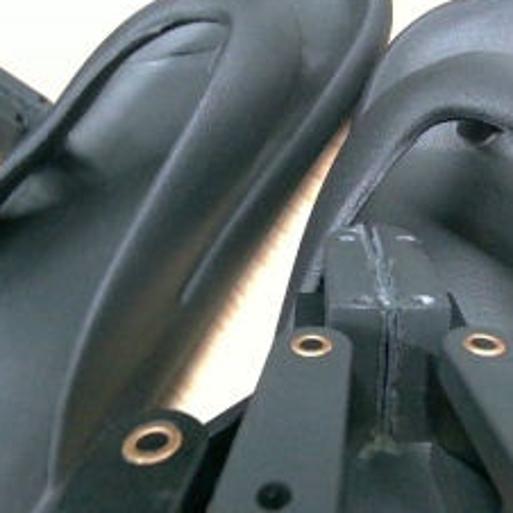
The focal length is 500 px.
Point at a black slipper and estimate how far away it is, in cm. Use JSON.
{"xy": [73, 278], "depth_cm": 16.7}
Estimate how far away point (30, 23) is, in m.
0.283
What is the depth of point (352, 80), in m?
0.189
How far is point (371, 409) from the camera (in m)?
0.082
